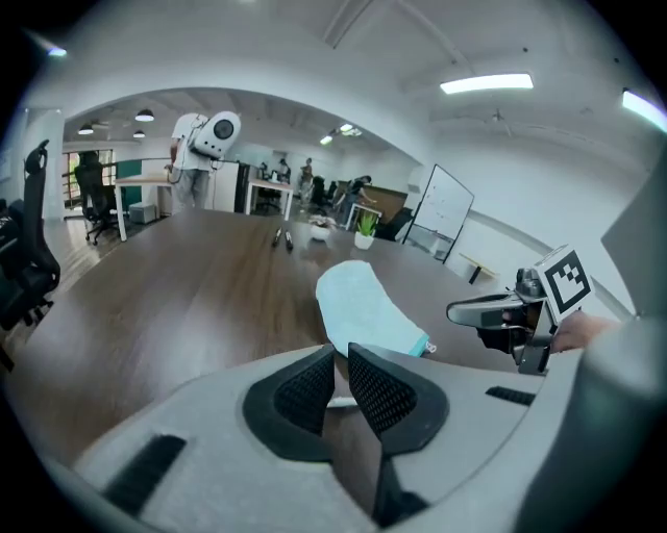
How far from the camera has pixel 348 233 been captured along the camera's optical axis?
0.690m

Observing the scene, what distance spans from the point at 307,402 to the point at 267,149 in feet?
18.205

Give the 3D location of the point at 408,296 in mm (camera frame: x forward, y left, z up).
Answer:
(354, -161, -69)

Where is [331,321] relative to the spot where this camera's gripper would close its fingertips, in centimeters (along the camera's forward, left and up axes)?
(9.5, 1.9, -2.0)

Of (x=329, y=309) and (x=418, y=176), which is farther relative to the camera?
(x=418, y=176)

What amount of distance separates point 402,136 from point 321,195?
9.737ft

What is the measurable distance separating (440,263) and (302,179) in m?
4.919

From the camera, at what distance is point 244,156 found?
11.946 ft

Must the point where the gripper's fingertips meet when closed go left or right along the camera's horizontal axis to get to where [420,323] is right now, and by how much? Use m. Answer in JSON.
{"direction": "right", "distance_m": 0.147}

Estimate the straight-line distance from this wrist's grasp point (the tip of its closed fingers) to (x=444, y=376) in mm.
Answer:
68

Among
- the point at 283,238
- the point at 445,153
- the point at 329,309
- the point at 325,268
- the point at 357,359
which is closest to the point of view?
the point at 357,359

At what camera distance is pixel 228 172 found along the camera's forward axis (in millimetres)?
1836

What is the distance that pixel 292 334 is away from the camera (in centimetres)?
18.5

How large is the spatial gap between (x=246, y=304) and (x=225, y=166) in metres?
2.680

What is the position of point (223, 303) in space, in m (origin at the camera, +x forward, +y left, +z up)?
(0.188, 0.162, -0.051)

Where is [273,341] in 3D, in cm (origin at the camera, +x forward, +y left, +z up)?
(16.8, 7.8, -8.9)

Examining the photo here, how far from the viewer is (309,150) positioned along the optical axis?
4193 millimetres

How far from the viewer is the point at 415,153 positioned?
270.0 cm

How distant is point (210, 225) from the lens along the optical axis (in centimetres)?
38.2

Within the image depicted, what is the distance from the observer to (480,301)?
0.189 meters

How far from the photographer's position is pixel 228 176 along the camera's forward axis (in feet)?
6.121

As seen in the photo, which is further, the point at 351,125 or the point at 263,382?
the point at 351,125

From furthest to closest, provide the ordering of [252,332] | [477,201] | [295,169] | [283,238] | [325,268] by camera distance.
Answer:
[295,169] > [477,201] > [283,238] > [325,268] > [252,332]

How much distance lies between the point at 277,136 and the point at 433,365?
561.4cm

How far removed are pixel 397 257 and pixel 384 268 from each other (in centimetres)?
16.8

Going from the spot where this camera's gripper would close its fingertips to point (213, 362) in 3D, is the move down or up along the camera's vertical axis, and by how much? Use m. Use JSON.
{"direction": "down", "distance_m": 0.044}
